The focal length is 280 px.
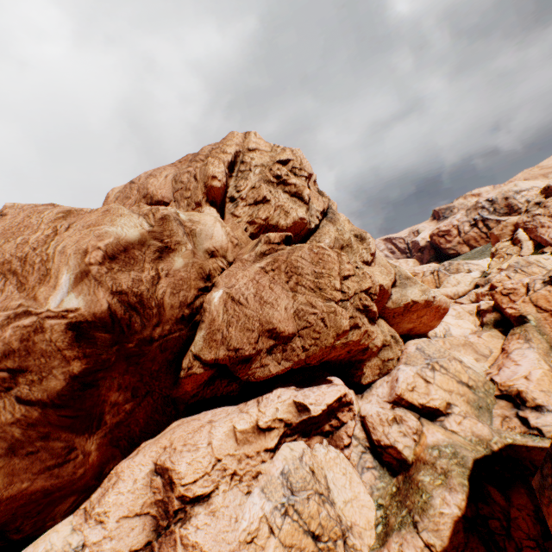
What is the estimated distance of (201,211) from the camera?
874 inches

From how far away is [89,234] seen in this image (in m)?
12.5

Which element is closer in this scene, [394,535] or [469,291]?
[394,535]

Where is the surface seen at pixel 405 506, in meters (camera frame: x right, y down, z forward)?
(7.81, 13.88, 16.61)

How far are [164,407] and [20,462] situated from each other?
26.3 feet

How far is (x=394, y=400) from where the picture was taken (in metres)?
20.7

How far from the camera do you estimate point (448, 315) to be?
31516mm

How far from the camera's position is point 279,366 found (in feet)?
59.6

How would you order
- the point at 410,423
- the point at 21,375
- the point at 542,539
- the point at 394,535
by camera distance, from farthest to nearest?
the point at 410,423, the point at 394,535, the point at 542,539, the point at 21,375

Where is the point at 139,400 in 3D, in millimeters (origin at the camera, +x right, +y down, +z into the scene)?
(-7778, 7091, 15703)

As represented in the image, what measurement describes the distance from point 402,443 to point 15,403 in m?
21.5

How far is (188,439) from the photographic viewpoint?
15.3 m

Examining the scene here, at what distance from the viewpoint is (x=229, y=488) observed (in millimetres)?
14664

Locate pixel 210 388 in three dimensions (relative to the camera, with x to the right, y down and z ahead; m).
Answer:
(-4.60, 7.84, 19.23)

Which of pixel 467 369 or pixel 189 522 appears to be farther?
pixel 467 369

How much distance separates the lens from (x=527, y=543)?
12.6 m

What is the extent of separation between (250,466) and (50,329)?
12.4 meters

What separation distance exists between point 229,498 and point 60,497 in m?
7.74

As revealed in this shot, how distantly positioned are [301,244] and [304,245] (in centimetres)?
97

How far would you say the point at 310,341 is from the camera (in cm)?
1816

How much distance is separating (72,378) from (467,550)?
20.3m

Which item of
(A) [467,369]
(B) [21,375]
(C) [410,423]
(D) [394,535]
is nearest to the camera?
(B) [21,375]
